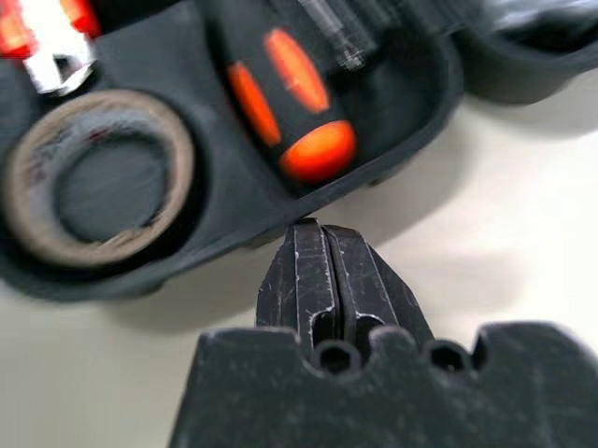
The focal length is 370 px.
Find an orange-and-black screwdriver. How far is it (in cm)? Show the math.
Position in the image: (285, 98)
Opposite edges: (243, 108), (314, 63)
Apparent size = √((314 − 243)² + (108 − 63)²) = 84 px
Real size ≈ 2.6 cm
Depth = focal length × real size / apparent size = 370 × 2.6 / 84 = 11.5 cm
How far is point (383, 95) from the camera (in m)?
0.127
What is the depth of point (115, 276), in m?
0.098
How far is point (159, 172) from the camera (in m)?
0.112
